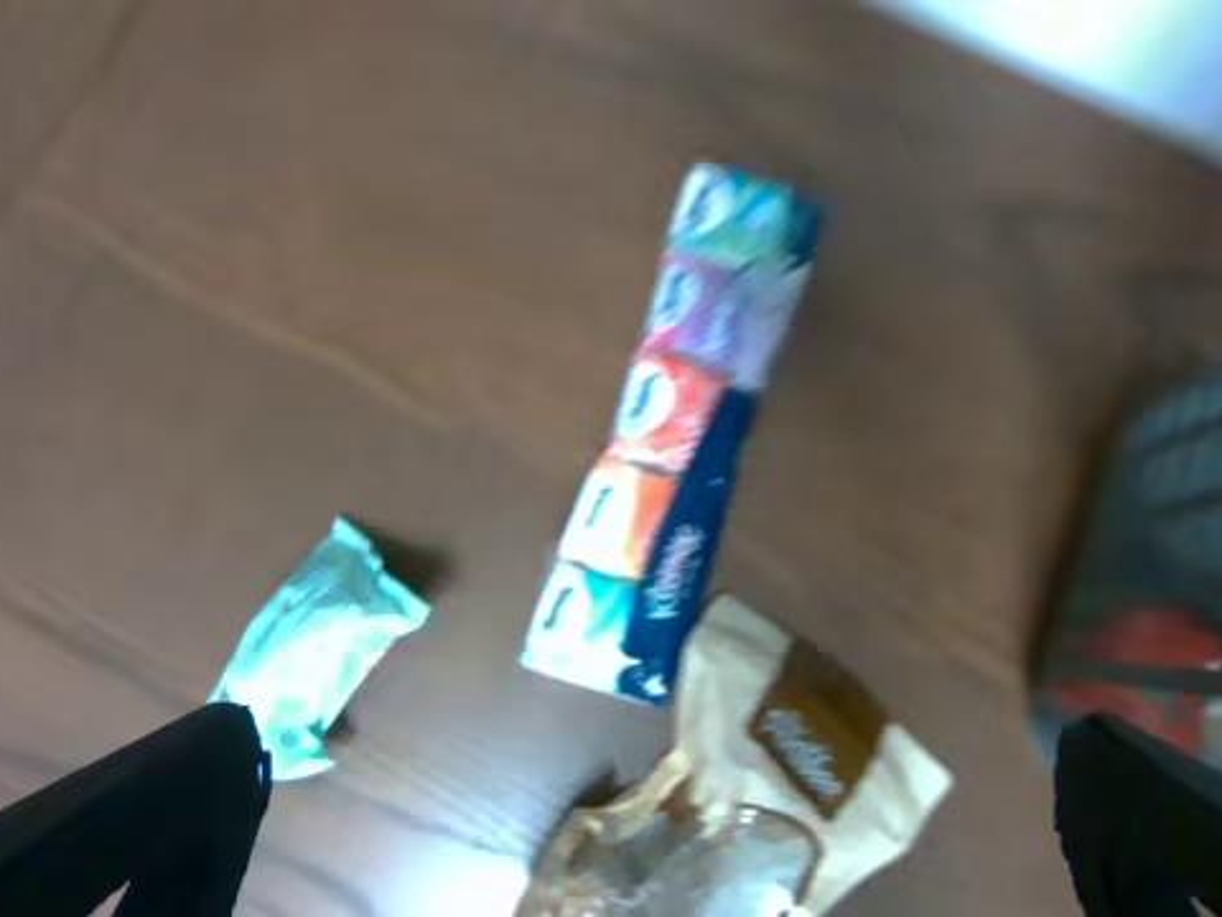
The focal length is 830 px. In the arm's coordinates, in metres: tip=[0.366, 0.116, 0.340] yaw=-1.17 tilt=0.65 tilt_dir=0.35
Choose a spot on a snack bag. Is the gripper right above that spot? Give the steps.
Snack bag: pixel (757, 796)
Going straight down, the gripper lands at: (626, 654)
Offset right in the picture: about 0.063 m
Offset up in the picture: about -0.065 m
Picture right, in the arm's axes = (cos(yaw), sin(yaw)) = (cos(-1.17), sin(-1.17)) = (0.390, -0.921)
Picture up, in the arm's axes = (-sin(yaw), cos(yaw)) = (0.921, 0.390)
Move = offset right * picture right + offset up * picture up = 0.063 * (0.390, -0.921) + (-0.065) * (0.921, 0.390) = (-0.035, -0.083) m
Goal = tip + move = (0.366, 0.116) + (-0.035, -0.083) = (0.331, 0.033) m
Length of the move = sqrt((-0.035)^2 + (-0.083)^2) = 0.090 m
Lined up (within 0.02 m)? 0.090 >= 0.02, so no
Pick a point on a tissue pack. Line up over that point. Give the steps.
Tissue pack: pixel (670, 439)
Going straight down, the gripper lands at: (626, 654)
Offset right in the picture: about 0.020 m
Offset up in the picture: about 0.100 m
Picture right, in the arm's axes = (cos(yaw), sin(yaw)) = (cos(-1.17), sin(-1.17)) = (0.390, -0.921)
Picture up, in the arm's axes = (-sin(yaw), cos(yaw)) = (0.921, 0.390)
Move = offset right * picture right + offset up * picture up = 0.020 * (0.390, -0.921) + 0.100 * (0.921, 0.390) = (0.100, 0.021) m
Goal = tip + move = (0.366, 0.116) + (0.100, 0.021) = (0.466, 0.137) m
Length of the move = sqrt(0.100^2 + 0.021^2) = 0.102 m
Already lined up (within 0.02 m)? 0.102 >= 0.02, so no
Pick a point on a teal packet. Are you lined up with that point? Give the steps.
Teal packet: pixel (319, 643)
Going straight down, the gripper lands at: (626, 654)
Offset right in the picture: about -0.144 m
Offset up in the picture: about 0.003 m
Picture right, in the arm's axes = (cos(yaw), sin(yaw)) = (cos(-1.17), sin(-1.17)) = (0.390, -0.921)
Picture up, in the arm's axes = (-sin(yaw), cos(yaw)) = (0.921, 0.390)
Move = offset right * picture right + offset up * picture up = -0.144 * (0.390, -0.921) + 0.003 * (0.921, 0.390) = (-0.053, 0.134) m
Goal = tip + move = (0.366, 0.116) + (-0.053, 0.134) = (0.313, 0.250) m
Length of the move = sqrt((-0.053)^2 + 0.134^2) = 0.144 m
Lined up (within 0.02 m)? 0.144 >= 0.02, so no
